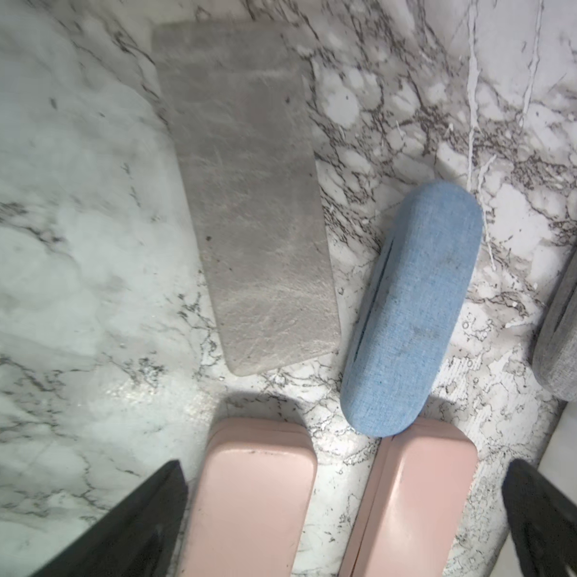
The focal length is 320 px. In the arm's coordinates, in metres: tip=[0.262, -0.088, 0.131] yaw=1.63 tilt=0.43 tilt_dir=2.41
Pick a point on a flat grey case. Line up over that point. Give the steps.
Flat grey case: pixel (252, 199)
Spot straight below the gripper: (286, 363)
Error right in the image ≈ -0.015 m
Error up in the image ≈ 0.082 m
Image right, in the arm's axes = (cos(yaw), sin(yaw)) = (cos(1.63), sin(1.63)) = (-0.059, 0.998)
Image up, in the arm's axes = (-sin(yaw), cos(yaw)) = (-0.998, -0.059)
Move = error right × image right + error up × image up = -0.015 × (-0.059, 0.998) + 0.082 × (-0.998, -0.059) = (-0.081, -0.020) m
New position = tip + move = (0.262, -0.088) + (-0.081, -0.020) = (0.181, -0.108) m
Length of the move = √((-0.081)² + (-0.020)²) = 0.083 m
Lined up already (within 0.02 m)? 0.083 ≥ 0.02, so no
